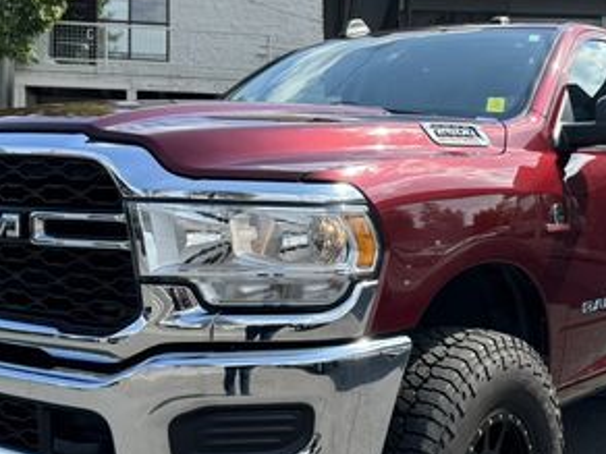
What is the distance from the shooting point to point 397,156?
2.57 m

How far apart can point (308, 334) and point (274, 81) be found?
223 centimetres

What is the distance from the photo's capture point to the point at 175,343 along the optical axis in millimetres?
2259

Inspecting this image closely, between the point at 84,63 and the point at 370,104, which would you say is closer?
the point at 370,104

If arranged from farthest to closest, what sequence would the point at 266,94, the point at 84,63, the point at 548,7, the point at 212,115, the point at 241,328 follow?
the point at 84,63 → the point at 548,7 → the point at 266,94 → the point at 212,115 → the point at 241,328

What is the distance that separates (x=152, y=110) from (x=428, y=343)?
1.01 meters

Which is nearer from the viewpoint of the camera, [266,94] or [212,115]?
[212,115]

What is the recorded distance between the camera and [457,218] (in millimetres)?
2628

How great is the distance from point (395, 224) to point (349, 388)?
0.44 meters

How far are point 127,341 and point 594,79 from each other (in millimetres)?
2382

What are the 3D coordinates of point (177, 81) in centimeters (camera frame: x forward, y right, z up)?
(2305, -301, 352)

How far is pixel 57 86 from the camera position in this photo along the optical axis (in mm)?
22594

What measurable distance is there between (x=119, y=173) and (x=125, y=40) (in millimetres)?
21485

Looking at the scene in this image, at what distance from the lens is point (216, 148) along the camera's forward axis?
2.35m

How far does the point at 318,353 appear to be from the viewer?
224cm

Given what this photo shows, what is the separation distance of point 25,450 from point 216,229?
800 millimetres

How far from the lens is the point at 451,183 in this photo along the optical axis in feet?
8.69

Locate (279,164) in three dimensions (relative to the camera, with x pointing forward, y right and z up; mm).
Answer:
(2346, -57, 155)

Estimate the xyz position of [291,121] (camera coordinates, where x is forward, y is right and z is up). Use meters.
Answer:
(2.61, -0.03, 0.29)

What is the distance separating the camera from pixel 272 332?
2239 mm

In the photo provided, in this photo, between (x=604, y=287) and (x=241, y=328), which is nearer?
(x=241, y=328)

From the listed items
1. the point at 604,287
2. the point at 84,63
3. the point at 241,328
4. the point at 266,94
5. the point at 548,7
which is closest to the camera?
the point at 241,328

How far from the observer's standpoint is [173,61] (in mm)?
23129
